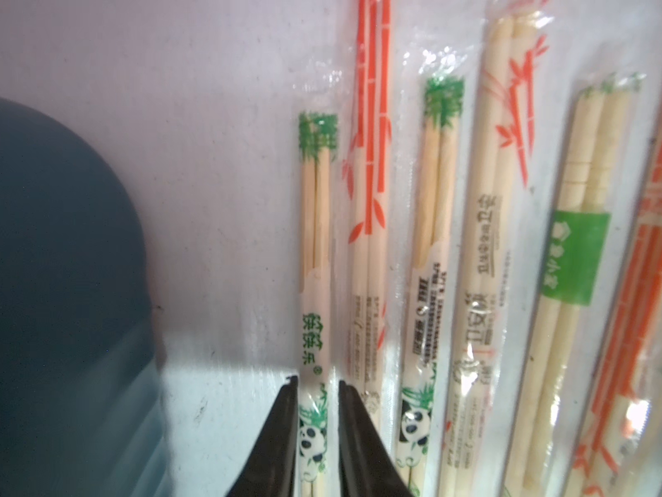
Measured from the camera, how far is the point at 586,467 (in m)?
0.110

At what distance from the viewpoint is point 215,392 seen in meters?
0.106

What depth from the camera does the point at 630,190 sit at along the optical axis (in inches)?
3.42

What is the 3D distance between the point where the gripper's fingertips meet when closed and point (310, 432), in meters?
0.022

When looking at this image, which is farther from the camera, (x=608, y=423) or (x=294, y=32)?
(x=608, y=423)

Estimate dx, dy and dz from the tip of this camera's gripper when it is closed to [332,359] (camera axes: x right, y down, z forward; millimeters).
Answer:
(6, -12, 5)

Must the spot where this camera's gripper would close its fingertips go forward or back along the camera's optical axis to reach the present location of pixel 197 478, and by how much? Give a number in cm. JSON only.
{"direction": "forward", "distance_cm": 2.1}

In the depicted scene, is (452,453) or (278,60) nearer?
(278,60)

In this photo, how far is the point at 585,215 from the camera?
3.44 inches

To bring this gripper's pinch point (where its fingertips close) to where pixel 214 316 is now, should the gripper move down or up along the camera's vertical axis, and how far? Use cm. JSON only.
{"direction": "up", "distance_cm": 2.6}

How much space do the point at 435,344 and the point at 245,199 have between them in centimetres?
7.9

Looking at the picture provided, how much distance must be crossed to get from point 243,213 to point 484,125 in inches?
3.00

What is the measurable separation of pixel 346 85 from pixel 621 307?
10.9 centimetres

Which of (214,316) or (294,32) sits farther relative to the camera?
(214,316)

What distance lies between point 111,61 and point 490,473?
0.188 metres

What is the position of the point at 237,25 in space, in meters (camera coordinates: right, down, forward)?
(-0.027, -0.059, 0.076)

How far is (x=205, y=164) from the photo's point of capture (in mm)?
85

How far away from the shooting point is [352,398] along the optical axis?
0.087 meters

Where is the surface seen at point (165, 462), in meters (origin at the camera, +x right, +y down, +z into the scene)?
(-0.069, 0.083, 0.112)

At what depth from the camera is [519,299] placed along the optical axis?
9.5 cm

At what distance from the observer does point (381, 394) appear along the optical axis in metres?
0.105

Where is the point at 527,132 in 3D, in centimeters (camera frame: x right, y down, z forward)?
(5.6, -3.1, 8.2)

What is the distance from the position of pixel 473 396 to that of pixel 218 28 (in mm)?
140

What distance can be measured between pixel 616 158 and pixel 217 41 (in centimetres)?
11.8

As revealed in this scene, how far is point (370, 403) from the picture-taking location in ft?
0.339
